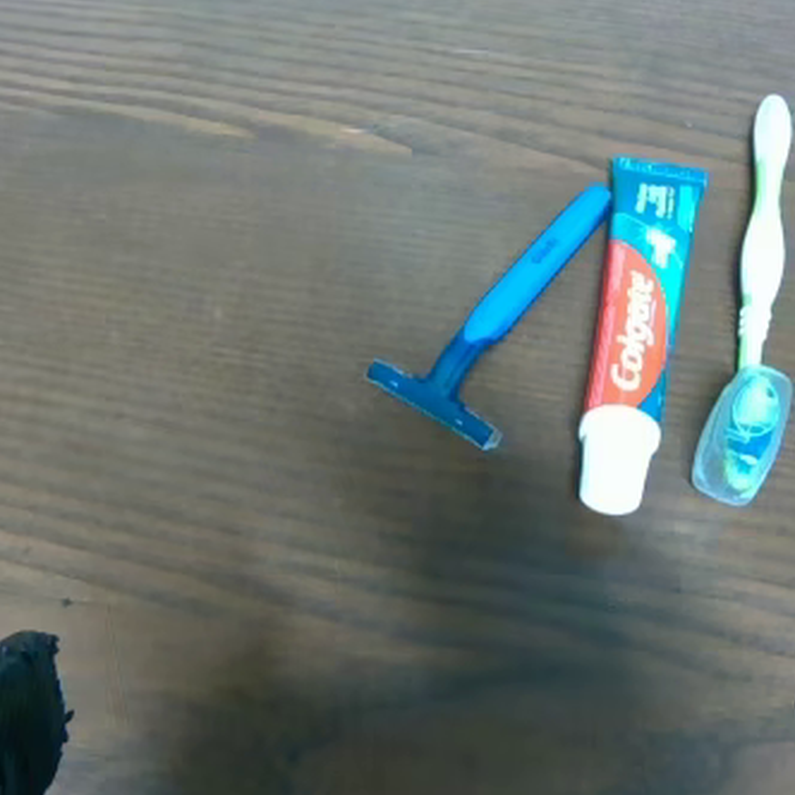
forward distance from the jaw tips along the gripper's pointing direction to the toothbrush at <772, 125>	9.6 inches
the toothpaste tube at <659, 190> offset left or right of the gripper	right 3.3 inches
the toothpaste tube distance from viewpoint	10.7 inches
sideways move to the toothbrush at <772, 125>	right 5.4 inches
